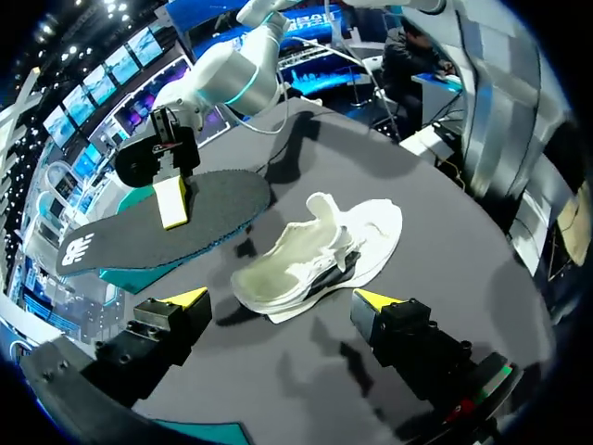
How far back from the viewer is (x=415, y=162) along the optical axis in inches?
15.16

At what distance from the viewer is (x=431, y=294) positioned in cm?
23.7

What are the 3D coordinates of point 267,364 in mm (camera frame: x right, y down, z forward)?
(-38, 236, 260)

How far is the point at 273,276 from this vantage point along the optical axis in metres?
0.261

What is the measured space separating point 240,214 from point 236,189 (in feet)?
0.092

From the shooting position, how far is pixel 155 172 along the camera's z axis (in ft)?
0.635

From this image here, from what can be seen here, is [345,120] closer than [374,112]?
Yes

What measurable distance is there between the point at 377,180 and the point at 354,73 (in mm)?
2565

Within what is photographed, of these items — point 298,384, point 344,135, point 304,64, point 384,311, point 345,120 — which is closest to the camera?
point 384,311

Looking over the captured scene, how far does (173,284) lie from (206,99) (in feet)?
1.405

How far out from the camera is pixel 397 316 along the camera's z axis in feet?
0.217

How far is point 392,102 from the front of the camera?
1.212 metres

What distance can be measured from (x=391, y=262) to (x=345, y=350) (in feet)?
0.528

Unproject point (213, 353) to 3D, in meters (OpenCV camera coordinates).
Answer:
(-0.147, 0.252, 0.293)

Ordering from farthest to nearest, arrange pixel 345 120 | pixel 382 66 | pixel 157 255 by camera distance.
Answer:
pixel 382 66, pixel 345 120, pixel 157 255

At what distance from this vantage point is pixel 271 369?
9.97 inches

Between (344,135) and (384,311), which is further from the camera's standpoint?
(344,135)

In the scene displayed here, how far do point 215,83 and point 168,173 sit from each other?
0.204m

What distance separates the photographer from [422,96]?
0.839 m

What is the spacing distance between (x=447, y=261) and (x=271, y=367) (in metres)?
0.345

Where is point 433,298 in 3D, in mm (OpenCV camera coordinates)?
(225, 120, 232)

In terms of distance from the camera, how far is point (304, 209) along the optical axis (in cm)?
41.7

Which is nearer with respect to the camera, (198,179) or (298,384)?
(198,179)
